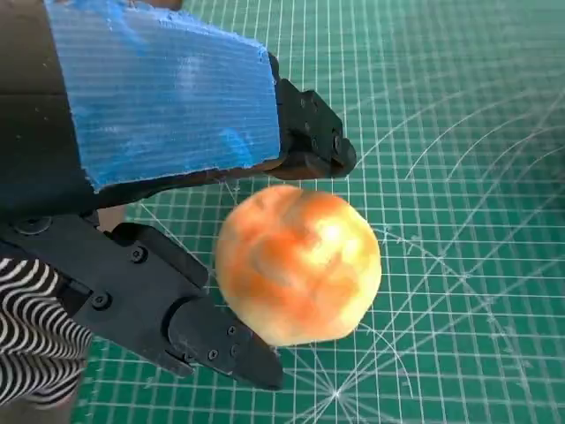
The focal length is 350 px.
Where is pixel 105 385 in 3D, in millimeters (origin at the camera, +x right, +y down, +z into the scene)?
(-86, 84, 167)

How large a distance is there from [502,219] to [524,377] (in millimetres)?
81

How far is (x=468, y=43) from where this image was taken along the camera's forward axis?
25.4 cm

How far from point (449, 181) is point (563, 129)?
0.277 feet

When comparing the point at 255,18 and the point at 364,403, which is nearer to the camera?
the point at 364,403

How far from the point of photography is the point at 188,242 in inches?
7.82

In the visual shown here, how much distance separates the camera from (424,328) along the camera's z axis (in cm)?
16.9

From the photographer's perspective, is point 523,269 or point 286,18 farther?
point 286,18

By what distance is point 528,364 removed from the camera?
160 mm

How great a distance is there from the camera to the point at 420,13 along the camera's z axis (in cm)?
27.2

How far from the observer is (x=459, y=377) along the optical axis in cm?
15.9

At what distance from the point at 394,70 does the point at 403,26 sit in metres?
0.048

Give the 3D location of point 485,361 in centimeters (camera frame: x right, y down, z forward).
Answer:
(9.6, 6.9, 16.1)

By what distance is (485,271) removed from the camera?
18.0 cm

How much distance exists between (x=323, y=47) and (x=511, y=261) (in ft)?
0.633

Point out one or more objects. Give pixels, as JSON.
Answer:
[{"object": "round bun", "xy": [299, 261]}]

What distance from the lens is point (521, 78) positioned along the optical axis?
236 millimetres
